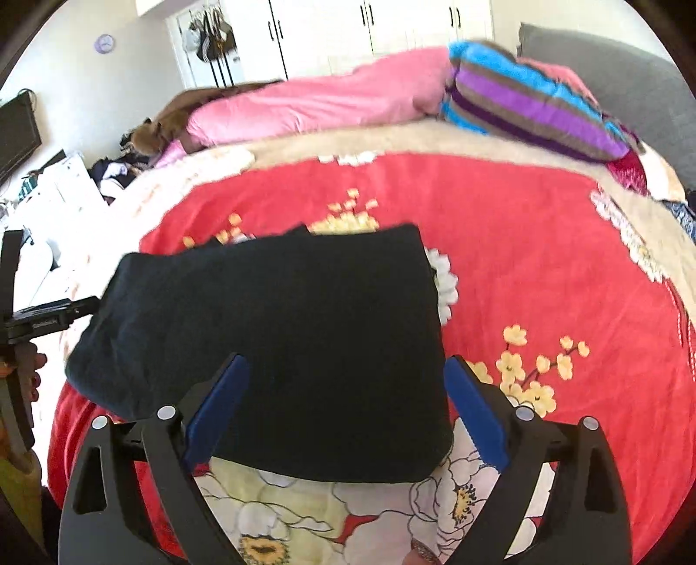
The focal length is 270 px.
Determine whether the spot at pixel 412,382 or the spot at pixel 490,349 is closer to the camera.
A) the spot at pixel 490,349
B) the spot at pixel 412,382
B)
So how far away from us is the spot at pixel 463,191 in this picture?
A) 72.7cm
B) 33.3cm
B)
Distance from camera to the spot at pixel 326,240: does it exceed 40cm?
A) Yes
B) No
B)
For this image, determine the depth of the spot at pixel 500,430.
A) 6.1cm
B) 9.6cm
A)
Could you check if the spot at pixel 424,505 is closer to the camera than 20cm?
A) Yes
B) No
A)
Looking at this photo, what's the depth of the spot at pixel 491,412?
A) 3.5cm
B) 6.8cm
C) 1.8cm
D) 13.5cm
B)
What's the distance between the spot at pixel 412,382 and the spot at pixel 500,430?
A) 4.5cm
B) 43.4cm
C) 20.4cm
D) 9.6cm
D)
